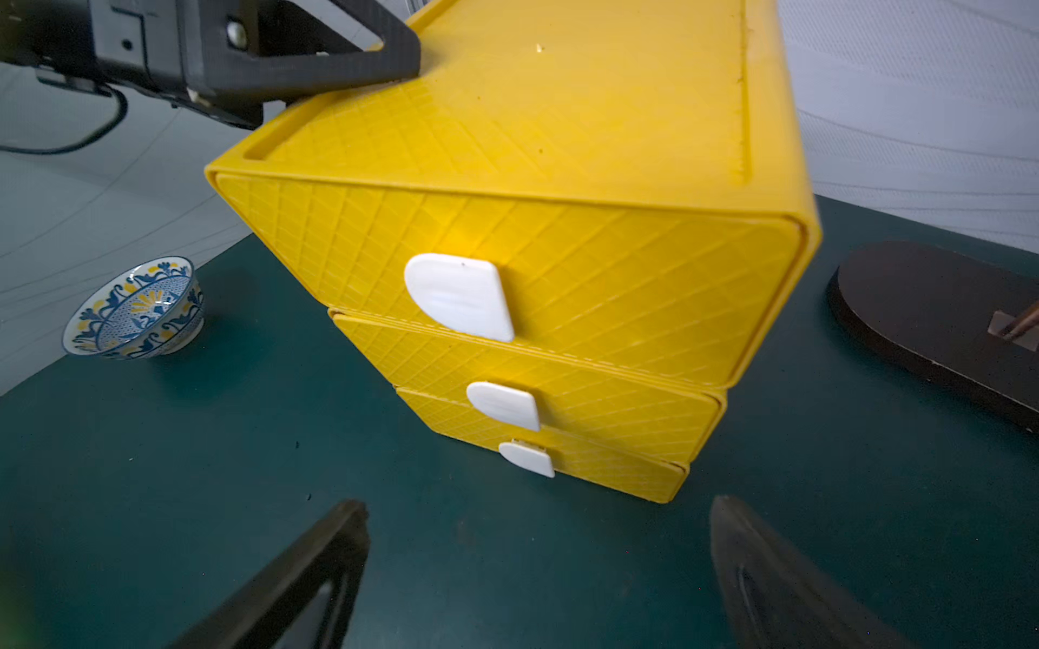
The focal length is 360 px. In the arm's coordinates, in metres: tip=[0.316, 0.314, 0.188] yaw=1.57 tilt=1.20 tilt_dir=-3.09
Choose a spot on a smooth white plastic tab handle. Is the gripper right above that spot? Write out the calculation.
Smooth white plastic tab handle: at (456, 291)
Going straight down, the gripper lands at: (570, 611)
Offset right in the image: about -0.027 m
Offset up in the image: about 0.067 m
Image right, in the arm's axes = (cos(yaw), sin(yaw)) = (cos(1.57), sin(1.57)) = (0.001, 1.000)
Image up, in the arm's axes = (-sin(yaw), cos(yaw)) = (-1.000, 0.001)
Move = offset right * image right + offset up * image up = -0.027 * (0.001, 1.000) + 0.067 * (-1.000, 0.001) = (-0.067, -0.027) m
Goal = tip + move = (0.316, 0.314) + (-0.067, -0.027) = (0.249, 0.287) m
Distance to move = sqrt((-0.067)^2 + (-0.027)^2) = 0.072 m
Lined up (within 0.02 m)? 0.072 >= 0.02, so no
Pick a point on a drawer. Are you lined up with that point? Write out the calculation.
Drawer: at (640, 476)
Going straight down, the gripper lands at: (570, 611)
Offset right in the image: about 0.049 m
Offset up in the image: about 0.057 m
Image right, in the arm's axes = (cos(yaw), sin(yaw)) = (cos(1.57), sin(1.57)) = (0.001, 1.000)
Image up, in the arm's axes = (-sin(yaw), cos(yaw)) = (-1.000, 0.001)
Move = offset right * image right + offset up * image up = 0.049 * (0.001, 1.000) + 0.057 * (-1.000, 0.001) = (-0.057, 0.049) m
Goal = tip + move = (0.316, 0.314) + (-0.057, 0.049) = (0.259, 0.363) m
Distance to move = sqrt((-0.057)^2 + 0.049^2) = 0.075 m
Lined up (within 0.02 m)? 0.075 >= 0.02, so no
